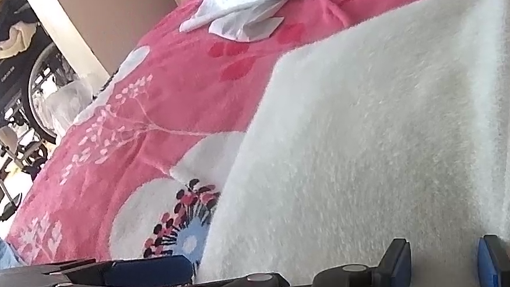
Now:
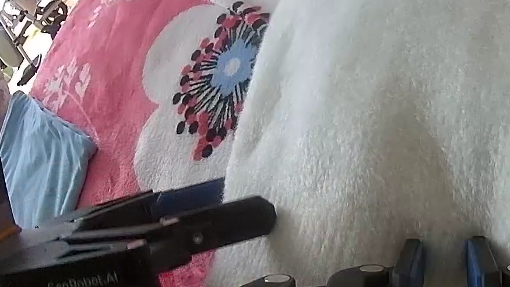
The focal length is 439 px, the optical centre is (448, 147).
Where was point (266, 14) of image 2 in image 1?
[217, 194]
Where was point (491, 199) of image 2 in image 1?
out of view
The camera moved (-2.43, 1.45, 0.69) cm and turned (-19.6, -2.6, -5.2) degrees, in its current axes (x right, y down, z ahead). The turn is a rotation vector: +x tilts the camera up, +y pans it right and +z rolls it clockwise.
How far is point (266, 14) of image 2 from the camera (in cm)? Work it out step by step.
Match in image 1: (217, 194)
Lens distortion: too large to triangulate
Estimated depth ≈ 29.8 cm
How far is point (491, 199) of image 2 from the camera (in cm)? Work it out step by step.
Match in image 1: out of view, so can't triangulate
Estimated depth ≈ 13.9 cm
